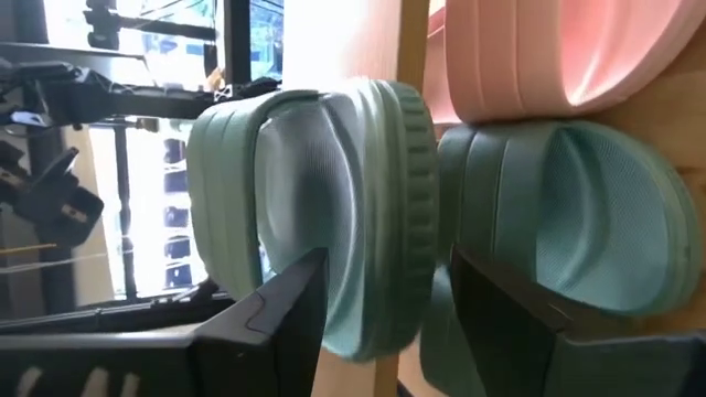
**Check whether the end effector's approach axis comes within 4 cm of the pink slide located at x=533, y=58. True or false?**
False

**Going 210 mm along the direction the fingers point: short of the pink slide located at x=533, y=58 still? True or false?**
False

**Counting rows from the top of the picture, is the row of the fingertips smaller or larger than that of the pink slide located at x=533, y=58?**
Larger

